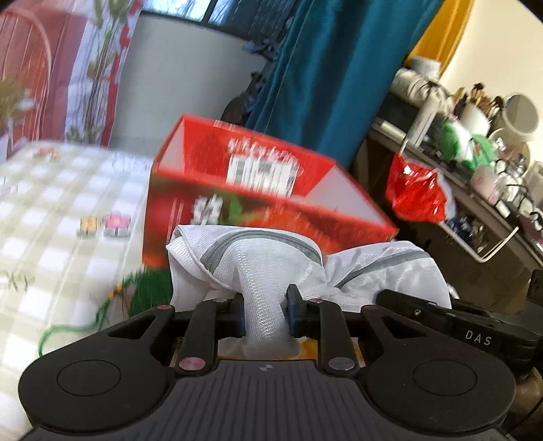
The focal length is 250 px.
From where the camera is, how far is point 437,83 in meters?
0.551

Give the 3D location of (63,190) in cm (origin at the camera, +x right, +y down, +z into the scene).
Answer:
(-32.4, -6.2, 30.5)

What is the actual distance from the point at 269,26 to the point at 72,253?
2.330m

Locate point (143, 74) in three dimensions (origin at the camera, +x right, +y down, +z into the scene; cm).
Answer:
(-92.6, -115.7, 147.3)

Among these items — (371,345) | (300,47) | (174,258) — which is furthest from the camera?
(300,47)

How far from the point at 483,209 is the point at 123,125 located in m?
2.176

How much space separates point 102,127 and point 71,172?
59.0cm

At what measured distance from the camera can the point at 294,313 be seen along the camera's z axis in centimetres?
10.2

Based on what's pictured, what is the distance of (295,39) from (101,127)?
2.534 feet

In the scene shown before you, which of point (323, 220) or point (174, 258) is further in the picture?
point (323, 220)

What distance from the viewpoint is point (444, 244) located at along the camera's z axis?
80.6cm

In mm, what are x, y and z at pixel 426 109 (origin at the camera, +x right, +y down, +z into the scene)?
(424, -318, 524)

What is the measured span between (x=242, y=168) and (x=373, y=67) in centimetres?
38.7

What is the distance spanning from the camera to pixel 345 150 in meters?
0.602

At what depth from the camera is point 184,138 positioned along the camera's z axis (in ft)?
1.320

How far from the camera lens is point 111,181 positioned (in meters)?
0.376

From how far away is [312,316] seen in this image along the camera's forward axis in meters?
0.097

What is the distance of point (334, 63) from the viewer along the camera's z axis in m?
0.468

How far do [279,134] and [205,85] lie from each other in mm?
1572

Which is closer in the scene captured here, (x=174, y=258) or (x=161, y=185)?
(x=174, y=258)

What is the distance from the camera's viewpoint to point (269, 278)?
12.8cm

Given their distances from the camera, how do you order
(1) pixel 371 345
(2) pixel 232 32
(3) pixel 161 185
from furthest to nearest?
(2) pixel 232 32, (3) pixel 161 185, (1) pixel 371 345

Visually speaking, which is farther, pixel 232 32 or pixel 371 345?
pixel 232 32
